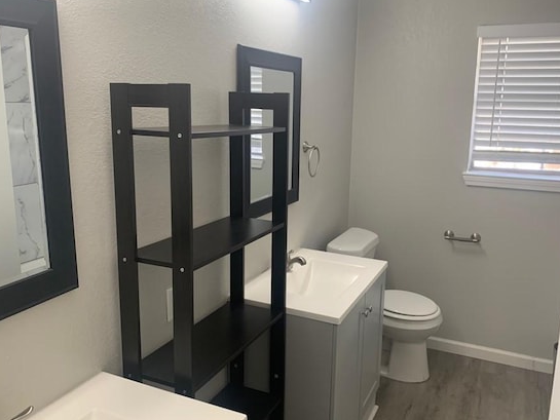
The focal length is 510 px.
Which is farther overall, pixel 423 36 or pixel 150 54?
pixel 423 36

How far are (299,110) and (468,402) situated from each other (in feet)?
6.13

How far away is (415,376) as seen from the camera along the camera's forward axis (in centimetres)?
304

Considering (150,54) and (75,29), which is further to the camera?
(150,54)

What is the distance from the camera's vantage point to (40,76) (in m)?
1.23

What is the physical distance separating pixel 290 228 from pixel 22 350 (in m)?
1.55

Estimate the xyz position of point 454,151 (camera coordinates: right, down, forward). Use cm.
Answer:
(108, -36, 315)

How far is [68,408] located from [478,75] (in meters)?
2.74

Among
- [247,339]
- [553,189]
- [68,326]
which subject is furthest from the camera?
[553,189]

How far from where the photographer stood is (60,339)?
1.40m

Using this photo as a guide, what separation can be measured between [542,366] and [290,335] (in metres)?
1.99

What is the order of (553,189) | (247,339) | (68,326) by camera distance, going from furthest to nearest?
(553,189), (247,339), (68,326)

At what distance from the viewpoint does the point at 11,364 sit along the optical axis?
1.27 metres

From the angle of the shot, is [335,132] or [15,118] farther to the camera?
[335,132]

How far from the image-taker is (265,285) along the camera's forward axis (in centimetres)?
225

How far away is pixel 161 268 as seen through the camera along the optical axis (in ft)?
5.70

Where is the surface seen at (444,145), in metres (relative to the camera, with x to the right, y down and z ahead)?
(1.02, -0.40, 3.17)

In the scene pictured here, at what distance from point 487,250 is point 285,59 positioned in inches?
70.4

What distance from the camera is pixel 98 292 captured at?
151 cm

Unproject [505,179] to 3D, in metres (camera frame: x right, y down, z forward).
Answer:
(1.34, -0.18, 3.02)

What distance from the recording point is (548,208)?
9.74 ft

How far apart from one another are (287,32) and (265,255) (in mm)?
1048

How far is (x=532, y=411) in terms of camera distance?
2.76 m
